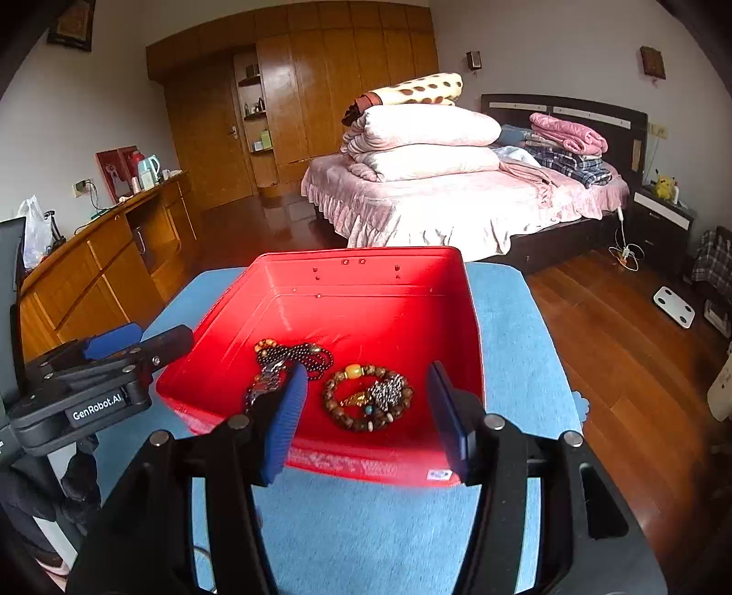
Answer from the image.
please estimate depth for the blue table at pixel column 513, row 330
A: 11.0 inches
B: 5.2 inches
A
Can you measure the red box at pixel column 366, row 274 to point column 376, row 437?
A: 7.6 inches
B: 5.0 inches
A
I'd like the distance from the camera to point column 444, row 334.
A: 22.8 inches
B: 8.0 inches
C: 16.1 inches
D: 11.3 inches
D
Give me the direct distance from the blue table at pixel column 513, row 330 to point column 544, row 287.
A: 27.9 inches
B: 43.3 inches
B
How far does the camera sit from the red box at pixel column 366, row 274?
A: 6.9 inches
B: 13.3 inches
B
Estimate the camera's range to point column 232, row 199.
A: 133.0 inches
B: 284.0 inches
A
